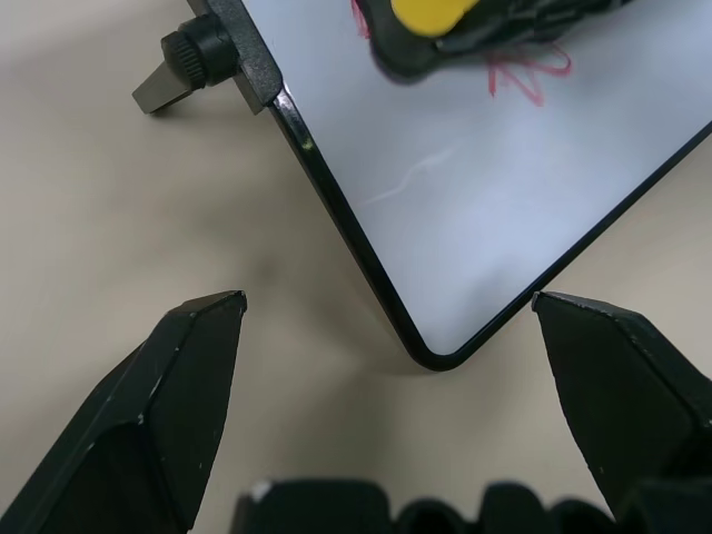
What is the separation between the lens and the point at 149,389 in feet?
0.20

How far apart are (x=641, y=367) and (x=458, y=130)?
82 millimetres

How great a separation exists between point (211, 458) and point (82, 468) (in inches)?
1.13

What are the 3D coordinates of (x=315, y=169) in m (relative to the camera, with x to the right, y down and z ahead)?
(-0.010, -0.025, 0.111)

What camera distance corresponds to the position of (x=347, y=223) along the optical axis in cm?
11.4

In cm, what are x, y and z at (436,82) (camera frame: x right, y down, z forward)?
(2.3, -5.3, 12.5)

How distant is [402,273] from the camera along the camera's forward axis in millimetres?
118

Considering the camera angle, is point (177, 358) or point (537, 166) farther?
point (537, 166)

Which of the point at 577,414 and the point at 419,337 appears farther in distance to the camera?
the point at 419,337

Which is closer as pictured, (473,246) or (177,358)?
(177,358)

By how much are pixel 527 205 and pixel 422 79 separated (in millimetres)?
50

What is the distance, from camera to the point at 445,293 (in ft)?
0.40

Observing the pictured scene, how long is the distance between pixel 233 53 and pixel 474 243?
0.08 metres

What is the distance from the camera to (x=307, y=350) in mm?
126

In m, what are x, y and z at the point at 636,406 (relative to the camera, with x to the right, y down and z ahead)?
(0.045, 0.022, 0.069)

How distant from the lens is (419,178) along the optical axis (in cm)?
12.2

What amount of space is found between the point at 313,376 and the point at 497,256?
64mm

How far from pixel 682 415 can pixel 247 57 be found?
0.11 metres

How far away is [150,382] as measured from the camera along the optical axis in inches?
2.48

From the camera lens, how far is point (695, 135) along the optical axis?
16.6 cm

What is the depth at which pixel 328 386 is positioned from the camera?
0.403 feet
